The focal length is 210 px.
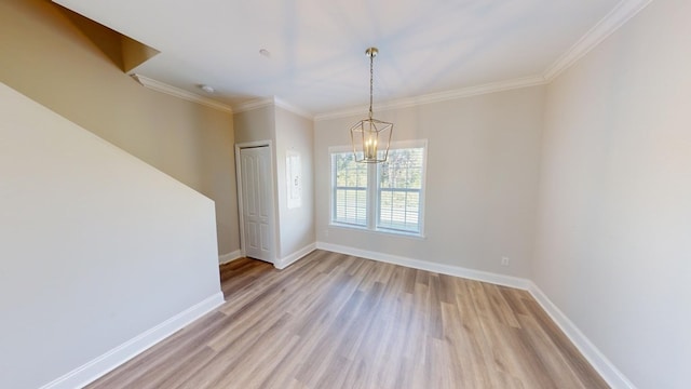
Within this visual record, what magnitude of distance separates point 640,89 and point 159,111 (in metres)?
4.81

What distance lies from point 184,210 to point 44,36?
2250 millimetres

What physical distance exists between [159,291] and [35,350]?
2.24ft

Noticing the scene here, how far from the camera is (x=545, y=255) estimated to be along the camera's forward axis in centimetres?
250

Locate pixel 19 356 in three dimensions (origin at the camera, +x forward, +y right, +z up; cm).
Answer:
(133, -204, -101)

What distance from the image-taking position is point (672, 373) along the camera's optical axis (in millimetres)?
1208

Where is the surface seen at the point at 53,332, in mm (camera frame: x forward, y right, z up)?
(1447, -1985, -936)

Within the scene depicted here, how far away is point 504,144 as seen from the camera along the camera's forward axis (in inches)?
112

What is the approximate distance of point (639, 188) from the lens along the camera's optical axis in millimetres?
1443

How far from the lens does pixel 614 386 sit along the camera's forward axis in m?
1.53

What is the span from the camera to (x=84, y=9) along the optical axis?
1597 millimetres

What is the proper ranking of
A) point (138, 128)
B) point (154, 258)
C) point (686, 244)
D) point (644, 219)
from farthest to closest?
point (138, 128) → point (154, 258) → point (644, 219) → point (686, 244)

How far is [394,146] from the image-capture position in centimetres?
355

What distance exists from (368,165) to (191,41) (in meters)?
2.78

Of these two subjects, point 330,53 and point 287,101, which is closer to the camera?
point 330,53

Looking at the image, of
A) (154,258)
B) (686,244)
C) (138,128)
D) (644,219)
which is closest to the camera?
(686,244)

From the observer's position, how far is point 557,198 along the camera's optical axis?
91.5 inches

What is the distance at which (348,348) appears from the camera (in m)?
1.92

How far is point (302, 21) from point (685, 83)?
7.99ft

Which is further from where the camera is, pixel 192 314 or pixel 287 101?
pixel 287 101

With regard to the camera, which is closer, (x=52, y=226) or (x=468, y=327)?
(x=52, y=226)

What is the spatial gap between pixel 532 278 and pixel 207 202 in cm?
413

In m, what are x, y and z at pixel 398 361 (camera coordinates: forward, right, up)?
(1.78, 0.45, -1.39)
